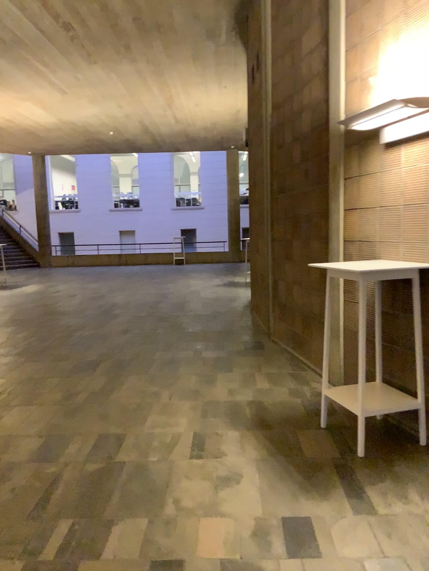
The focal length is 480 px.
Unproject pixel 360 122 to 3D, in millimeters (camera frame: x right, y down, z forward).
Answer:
(967, -1038, 3145)

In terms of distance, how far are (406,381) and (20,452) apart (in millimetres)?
2648

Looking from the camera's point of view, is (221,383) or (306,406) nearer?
(306,406)

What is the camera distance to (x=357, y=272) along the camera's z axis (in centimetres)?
297

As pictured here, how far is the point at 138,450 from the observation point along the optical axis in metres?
3.09

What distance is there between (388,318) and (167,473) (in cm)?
187

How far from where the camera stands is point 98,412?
12.3 ft

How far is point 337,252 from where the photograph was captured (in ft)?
13.3

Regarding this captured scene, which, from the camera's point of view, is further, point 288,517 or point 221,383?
point 221,383

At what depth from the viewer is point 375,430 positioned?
332 centimetres

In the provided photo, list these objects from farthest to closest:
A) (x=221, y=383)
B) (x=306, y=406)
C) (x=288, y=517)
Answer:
1. (x=221, y=383)
2. (x=306, y=406)
3. (x=288, y=517)

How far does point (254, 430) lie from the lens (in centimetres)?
336

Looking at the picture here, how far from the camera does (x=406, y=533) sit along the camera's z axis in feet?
7.28

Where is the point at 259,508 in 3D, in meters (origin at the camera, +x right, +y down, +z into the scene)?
(0.23, 1.18, 2.44)

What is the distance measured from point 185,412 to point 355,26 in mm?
3276

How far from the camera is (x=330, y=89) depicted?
13.1ft

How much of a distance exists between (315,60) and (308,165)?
3.09ft

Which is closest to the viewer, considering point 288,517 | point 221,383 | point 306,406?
point 288,517

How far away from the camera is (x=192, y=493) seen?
259 centimetres

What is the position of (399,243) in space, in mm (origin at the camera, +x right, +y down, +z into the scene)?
(1292, -251, 3295)

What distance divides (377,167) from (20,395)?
3.50m

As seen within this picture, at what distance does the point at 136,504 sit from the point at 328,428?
1.49m

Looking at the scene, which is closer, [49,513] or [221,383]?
[49,513]
